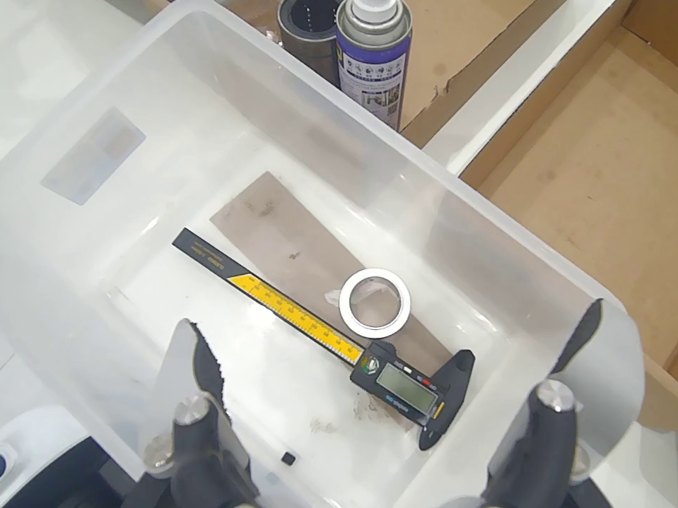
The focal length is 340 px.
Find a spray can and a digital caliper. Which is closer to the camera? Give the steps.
Spray can: pixel (372, 61), depth ≈ 18.8 cm
Digital caliper: pixel (322, 328), depth ≈ 23.4 cm
Comparison: 18.8 < 23.4
Closer to the camera: spray can
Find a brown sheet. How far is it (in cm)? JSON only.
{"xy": [279, 229], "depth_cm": 25.4}
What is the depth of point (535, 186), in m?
0.27
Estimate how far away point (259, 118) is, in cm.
24.8
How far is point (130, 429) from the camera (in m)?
0.15
